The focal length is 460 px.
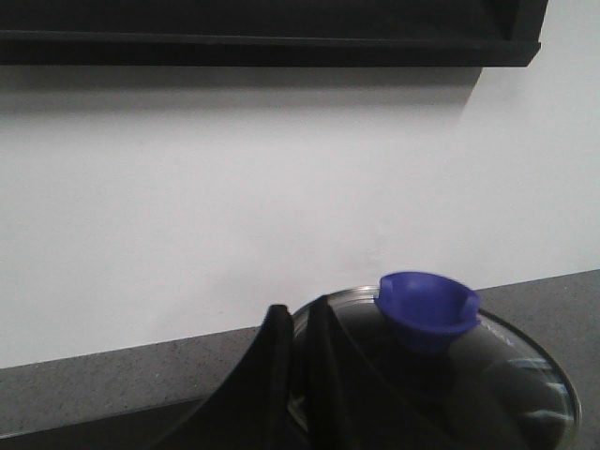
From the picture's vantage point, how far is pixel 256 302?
20.93 inches

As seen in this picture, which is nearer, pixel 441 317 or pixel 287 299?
pixel 441 317

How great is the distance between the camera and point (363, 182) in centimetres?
52.1

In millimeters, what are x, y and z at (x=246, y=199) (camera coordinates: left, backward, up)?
(57, -481, 7)

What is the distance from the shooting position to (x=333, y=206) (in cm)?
52.0

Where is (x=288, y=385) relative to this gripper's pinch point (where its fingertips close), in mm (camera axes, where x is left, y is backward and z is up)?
(2, 27, -2)

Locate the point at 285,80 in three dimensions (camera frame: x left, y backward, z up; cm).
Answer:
(1.5, -45.7, 12.5)

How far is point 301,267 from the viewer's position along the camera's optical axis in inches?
21.18

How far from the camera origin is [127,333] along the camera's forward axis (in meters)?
0.490

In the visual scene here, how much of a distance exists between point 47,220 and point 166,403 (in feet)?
0.651

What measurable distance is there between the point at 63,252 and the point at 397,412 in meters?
0.434

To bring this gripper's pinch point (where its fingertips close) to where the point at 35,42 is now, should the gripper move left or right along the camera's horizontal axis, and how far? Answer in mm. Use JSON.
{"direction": "left", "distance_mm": 189}

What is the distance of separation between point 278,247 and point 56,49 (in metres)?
0.284

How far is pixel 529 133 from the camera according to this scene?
575 millimetres

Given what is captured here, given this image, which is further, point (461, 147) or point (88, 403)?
point (461, 147)

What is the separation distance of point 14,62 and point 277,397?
362mm

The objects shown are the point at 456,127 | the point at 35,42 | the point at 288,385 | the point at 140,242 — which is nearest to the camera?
the point at 288,385

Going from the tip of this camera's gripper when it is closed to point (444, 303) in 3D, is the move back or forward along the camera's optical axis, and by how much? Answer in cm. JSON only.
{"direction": "forward", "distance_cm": 14.8}

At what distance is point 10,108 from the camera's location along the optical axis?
38.6 centimetres

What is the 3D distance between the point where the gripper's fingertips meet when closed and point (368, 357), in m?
0.172

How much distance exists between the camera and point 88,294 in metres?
0.459

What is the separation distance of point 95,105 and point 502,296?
20.79 inches

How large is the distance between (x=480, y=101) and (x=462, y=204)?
0.125 m

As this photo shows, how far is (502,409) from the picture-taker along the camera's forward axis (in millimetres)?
243

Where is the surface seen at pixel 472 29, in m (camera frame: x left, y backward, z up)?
(-0.166, -0.452, 0.171)

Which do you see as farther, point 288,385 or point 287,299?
point 287,299

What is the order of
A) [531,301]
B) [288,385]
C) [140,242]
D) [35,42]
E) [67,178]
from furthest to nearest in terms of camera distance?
[531,301]
[140,242]
[67,178]
[35,42]
[288,385]
